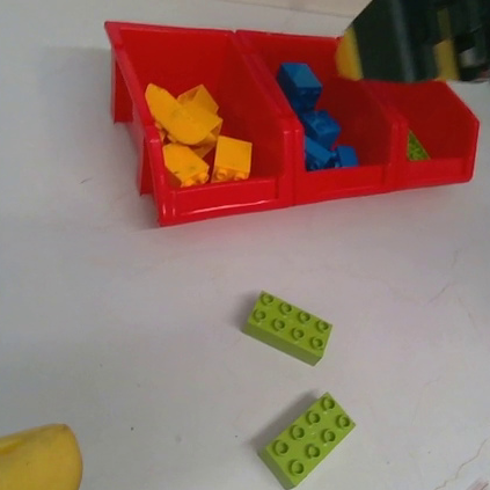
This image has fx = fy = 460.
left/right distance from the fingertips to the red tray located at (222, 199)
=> left 65 millimetres
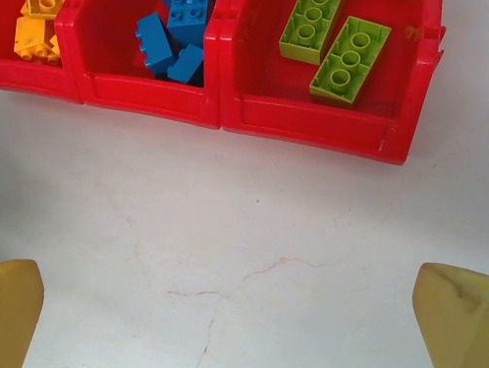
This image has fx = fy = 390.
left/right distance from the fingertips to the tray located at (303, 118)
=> right 48 millimetres
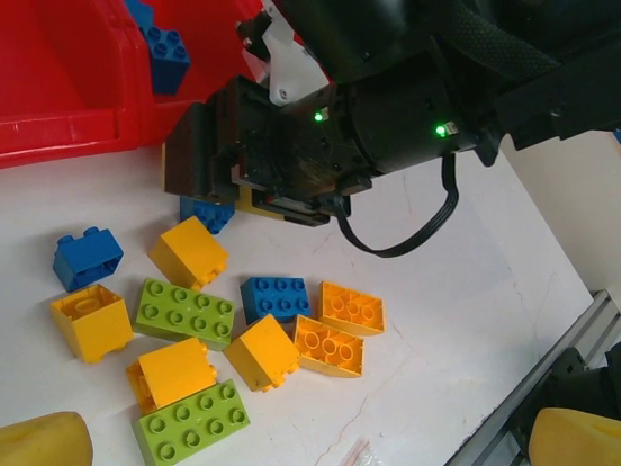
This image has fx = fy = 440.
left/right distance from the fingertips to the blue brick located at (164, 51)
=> left 110 millimetres
